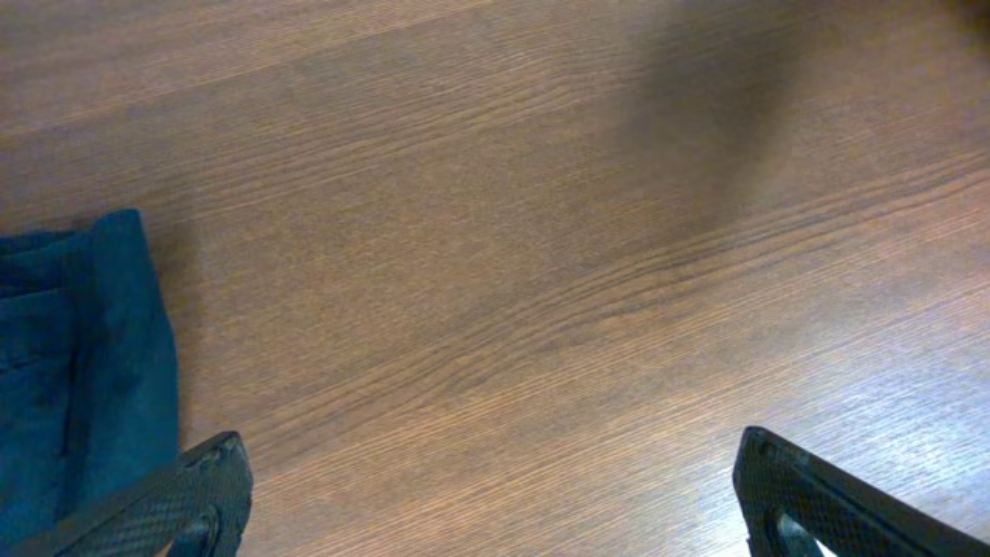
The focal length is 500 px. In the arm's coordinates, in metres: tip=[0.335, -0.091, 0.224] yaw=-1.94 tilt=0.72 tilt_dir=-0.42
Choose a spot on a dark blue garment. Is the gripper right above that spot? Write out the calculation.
Dark blue garment: pixel (87, 345)
Where the gripper would land: (476, 428)
Error right in the picture ≈ -0.225 m
Error up in the picture ≈ 0.043 m
Picture right, in the arm's axes = (cos(yaw), sin(yaw)) = (cos(-1.94), sin(-1.94)) = (-0.361, -0.933)
Picture up, in the arm's axes = (-sin(yaw), cos(yaw)) = (0.933, -0.361)
Move = error right × picture right + error up × picture up = -0.225 × (-0.361, -0.933) + 0.043 × (0.933, -0.361) = (0.121, 0.194) m
Goal = tip + move = (0.335, -0.091) + (0.121, 0.194) = (0.456, 0.103) m
Length of the move = √(0.121² + 0.194²) = 0.229 m
Lined up (within 0.02 m)? 0.229 ≥ 0.02, so no
